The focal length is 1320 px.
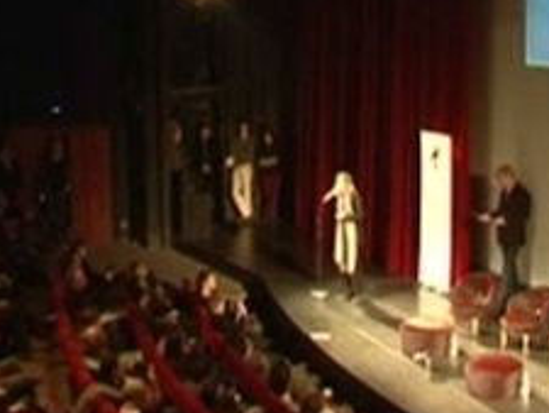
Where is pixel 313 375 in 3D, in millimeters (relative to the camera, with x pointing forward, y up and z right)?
(8817, -1117, 258)

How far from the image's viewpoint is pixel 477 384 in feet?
25.5

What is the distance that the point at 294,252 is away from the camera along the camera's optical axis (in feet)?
38.2

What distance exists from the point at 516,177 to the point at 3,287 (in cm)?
374

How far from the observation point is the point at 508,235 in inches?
365

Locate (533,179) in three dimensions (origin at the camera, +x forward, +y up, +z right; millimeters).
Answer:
(9615, 196, 1872)

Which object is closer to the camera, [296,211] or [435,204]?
[435,204]

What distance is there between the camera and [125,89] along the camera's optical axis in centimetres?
1274

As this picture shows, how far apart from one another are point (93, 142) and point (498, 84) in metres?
4.29

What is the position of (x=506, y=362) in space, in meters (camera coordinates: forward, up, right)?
(7.77, -0.91, 1.35)

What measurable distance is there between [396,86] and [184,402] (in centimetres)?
477

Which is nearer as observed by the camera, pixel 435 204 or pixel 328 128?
pixel 435 204

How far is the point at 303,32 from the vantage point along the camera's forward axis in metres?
12.6

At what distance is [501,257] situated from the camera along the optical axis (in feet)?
32.7

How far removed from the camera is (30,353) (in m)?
8.87

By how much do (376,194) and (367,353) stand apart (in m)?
3.01

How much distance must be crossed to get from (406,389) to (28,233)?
4.75 meters

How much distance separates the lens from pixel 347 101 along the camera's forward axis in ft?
38.9

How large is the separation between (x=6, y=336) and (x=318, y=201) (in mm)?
4650

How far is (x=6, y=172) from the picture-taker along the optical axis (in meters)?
12.1
